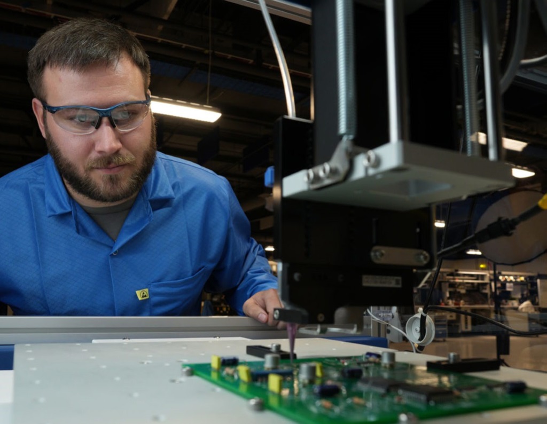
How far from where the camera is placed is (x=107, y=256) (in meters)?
1.55

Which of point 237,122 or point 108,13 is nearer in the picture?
point 108,13

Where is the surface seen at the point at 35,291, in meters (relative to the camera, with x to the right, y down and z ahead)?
(-0.72, 0.24, 1.49)

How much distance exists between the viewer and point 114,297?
1.53 meters

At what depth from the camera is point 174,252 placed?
5.41 feet

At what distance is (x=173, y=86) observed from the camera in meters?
7.41

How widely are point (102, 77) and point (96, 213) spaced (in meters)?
0.45

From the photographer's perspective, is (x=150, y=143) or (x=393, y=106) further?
(x=150, y=143)

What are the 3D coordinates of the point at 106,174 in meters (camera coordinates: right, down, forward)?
(-0.49, -0.11, 1.44)

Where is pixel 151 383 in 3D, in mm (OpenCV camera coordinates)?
(-146, 206, 595)

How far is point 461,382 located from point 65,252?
1.26 meters

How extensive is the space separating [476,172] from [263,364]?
412mm

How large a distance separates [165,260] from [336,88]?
43.9 inches

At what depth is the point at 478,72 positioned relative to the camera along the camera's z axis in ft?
3.30

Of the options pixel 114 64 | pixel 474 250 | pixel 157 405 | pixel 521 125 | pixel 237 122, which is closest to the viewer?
pixel 157 405

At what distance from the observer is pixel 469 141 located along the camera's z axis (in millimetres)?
626

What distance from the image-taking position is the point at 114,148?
4.55 feet

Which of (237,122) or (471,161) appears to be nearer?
(471,161)

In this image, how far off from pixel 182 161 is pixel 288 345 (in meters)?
1.07

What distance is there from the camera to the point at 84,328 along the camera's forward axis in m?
1.21

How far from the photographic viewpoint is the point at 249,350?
0.88 m

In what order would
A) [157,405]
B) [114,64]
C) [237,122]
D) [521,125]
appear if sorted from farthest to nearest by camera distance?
[237,122] > [521,125] > [114,64] > [157,405]

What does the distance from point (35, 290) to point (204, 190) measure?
0.65m
